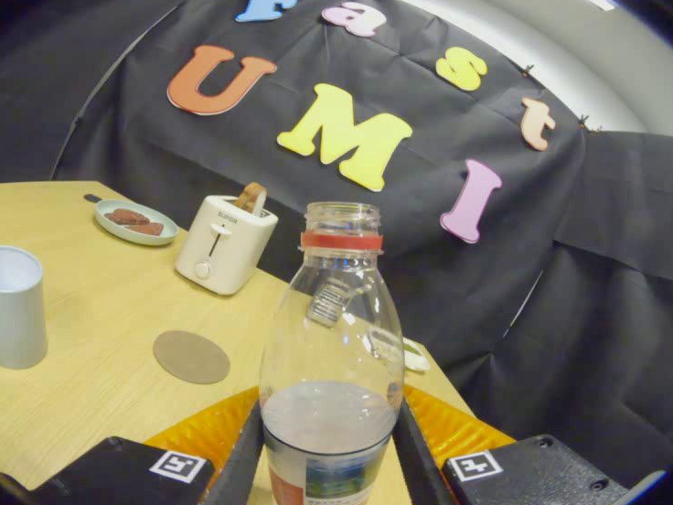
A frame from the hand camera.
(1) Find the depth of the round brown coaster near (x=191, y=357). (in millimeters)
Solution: 313 millimeters
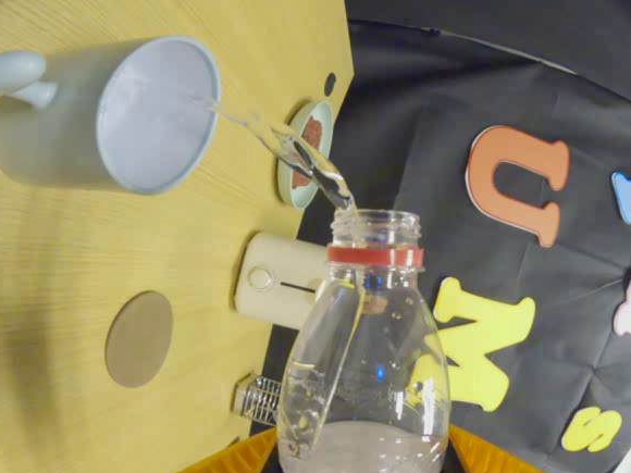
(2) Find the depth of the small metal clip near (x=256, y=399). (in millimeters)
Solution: 533 millimeters
